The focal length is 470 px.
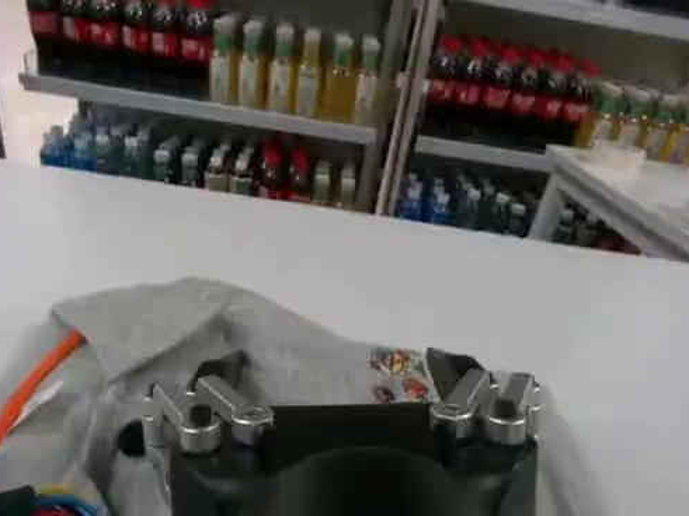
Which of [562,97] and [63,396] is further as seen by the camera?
[562,97]

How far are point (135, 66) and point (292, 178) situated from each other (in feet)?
1.559

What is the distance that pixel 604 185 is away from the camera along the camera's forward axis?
2.756ft

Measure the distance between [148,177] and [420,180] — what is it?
0.777 metres

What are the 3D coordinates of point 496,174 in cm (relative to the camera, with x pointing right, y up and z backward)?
(46.2, 25.5, -144.1)

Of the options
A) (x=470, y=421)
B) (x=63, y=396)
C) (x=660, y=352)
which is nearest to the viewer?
(x=470, y=421)

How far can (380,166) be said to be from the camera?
1203mm

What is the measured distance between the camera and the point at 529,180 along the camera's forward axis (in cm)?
144.2

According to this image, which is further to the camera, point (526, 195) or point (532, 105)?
point (526, 195)

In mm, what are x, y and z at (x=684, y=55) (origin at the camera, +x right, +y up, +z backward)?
(1046, 624, -1470)

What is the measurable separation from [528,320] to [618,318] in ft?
0.300

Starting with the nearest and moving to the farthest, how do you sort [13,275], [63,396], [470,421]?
1. [470,421]
2. [63,396]
3. [13,275]

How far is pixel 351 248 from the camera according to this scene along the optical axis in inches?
16.52

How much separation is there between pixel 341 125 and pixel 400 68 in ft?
0.680

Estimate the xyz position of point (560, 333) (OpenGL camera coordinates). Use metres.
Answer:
(0.166, -0.058, -0.361)

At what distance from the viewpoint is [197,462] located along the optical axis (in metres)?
0.123

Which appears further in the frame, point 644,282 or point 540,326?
point 644,282

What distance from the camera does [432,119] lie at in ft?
4.031

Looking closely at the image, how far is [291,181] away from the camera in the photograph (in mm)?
1240

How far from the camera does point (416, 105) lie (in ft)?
3.405

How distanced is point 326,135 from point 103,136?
1.917 ft

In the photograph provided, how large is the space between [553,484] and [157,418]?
0.197 m

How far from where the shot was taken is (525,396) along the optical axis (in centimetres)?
15.0
